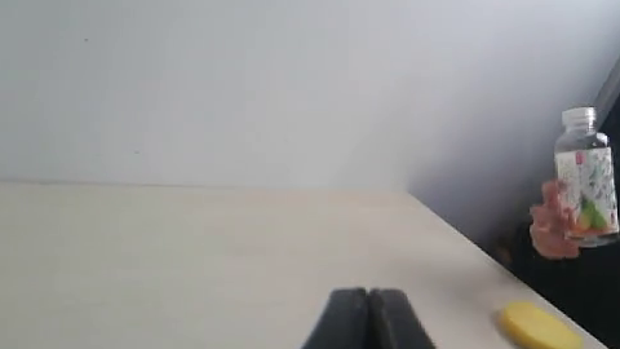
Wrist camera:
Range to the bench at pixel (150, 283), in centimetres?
Approximately 60.8 centimetres.
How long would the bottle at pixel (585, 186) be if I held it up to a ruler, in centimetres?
About 16.8 centimetres.
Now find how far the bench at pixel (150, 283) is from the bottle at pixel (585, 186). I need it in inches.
Best guess: 19.3 inches.
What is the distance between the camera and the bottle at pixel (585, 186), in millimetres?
Looks like 746 millimetres.
